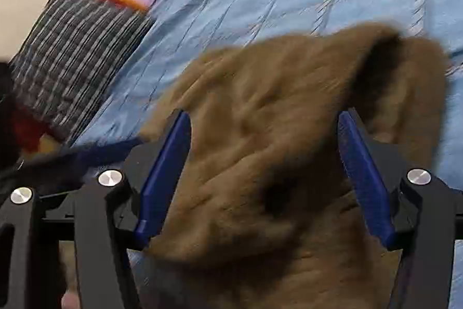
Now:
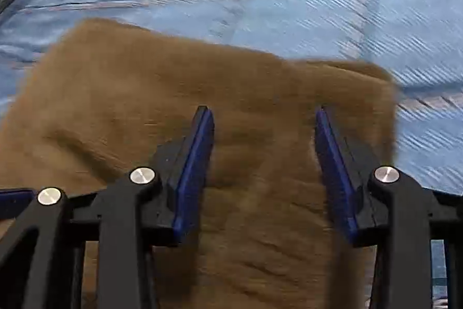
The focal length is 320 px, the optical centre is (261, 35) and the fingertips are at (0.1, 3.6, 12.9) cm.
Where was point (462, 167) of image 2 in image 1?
out of view
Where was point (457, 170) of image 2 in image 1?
out of view
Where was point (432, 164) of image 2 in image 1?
out of view
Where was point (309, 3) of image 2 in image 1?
out of view
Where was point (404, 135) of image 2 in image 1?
[456, 90]
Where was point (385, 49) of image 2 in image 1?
[442, 22]
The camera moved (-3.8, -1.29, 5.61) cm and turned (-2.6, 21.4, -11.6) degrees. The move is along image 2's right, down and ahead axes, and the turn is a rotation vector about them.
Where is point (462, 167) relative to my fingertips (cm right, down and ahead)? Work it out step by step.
In image 1: out of view, so can't triangulate
Estimated depth ≈ 14.4 cm
Right of the camera ≈ 11.4 cm
Down from the camera ≈ 7.5 cm
Offset = (right, down, depth) - fingertips = (11.4, 7.5, 14.4) - (0.1, 3.6, 12.9) = (11.3, 3.9, 1.5) cm
Would the fingertips close on that exact spot? no
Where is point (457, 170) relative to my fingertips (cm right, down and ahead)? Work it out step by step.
In image 1: out of view, so can't triangulate
Estimated depth ≈ 14.4 cm
Right of the camera ≈ 11.1 cm
Down from the camera ≈ 7.6 cm
Offset = (right, down, depth) - fingertips = (11.1, 7.6, 14.4) - (0.1, 3.6, 12.9) = (11.0, 4.0, 1.5) cm
Would the fingertips close on that exact spot? no
